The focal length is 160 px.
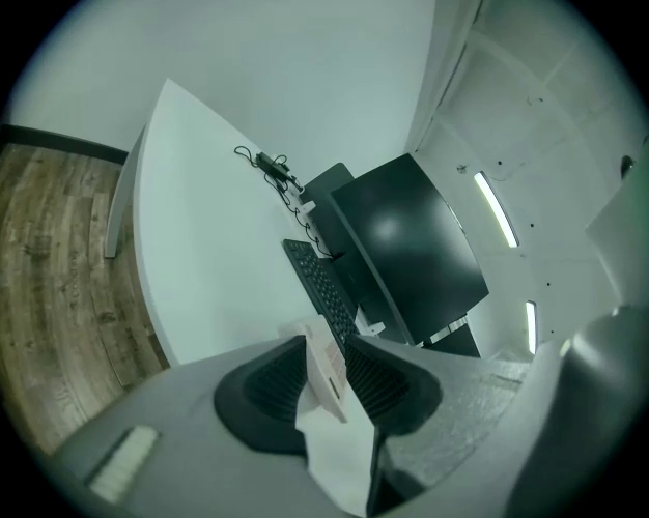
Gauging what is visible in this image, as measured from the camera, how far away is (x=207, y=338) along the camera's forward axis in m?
0.098

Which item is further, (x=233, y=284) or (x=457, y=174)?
(x=457, y=174)

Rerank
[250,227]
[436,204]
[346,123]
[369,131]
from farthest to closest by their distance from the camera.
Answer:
[369,131]
[346,123]
[436,204]
[250,227]

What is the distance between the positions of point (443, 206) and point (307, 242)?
415 millimetres

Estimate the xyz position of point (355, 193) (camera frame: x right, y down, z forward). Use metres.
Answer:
(0.090, -0.194, 0.435)

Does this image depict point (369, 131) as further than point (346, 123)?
Yes

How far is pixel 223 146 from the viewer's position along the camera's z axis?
0.269 meters

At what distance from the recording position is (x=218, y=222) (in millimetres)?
172

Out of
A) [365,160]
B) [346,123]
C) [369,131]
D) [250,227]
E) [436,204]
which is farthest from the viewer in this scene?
[365,160]

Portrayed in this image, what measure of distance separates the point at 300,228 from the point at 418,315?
0.428 meters

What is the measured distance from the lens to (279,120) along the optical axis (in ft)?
2.820

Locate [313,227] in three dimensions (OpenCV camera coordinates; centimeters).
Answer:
(-4.3, -12.6, 61.0)

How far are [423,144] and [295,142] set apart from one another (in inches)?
113.01

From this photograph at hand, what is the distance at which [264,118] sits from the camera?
79.0 centimetres

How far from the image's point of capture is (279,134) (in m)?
0.966

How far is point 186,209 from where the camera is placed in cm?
13.2

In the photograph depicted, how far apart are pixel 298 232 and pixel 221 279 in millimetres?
304

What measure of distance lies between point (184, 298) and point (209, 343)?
40 millimetres

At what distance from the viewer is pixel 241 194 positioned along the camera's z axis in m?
0.253

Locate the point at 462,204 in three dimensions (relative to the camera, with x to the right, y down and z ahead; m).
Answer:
(2.662, -1.042, 2.338)

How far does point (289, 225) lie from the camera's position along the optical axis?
1.297ft

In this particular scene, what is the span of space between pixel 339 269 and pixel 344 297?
0.321 feet

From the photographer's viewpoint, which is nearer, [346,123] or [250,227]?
[250,227]
